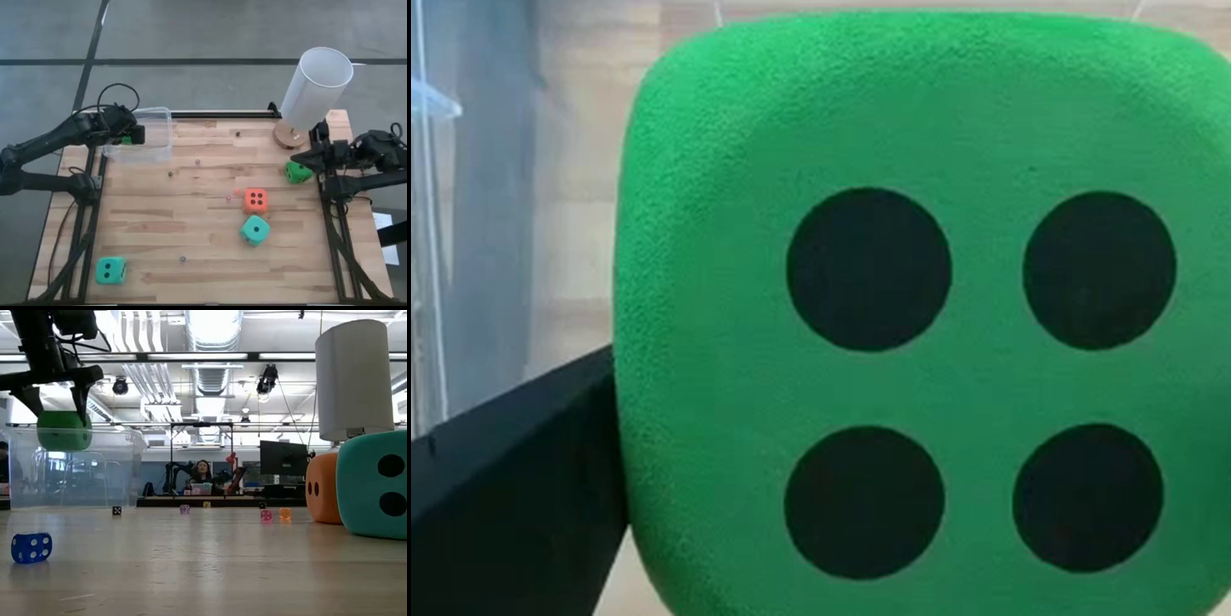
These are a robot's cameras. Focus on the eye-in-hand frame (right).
Q1. How big a vertical shift, in the end effector's frame, aims the gripper at the bright green die at pixel <963, 339>, in millimeters?
A1. 14 mm up

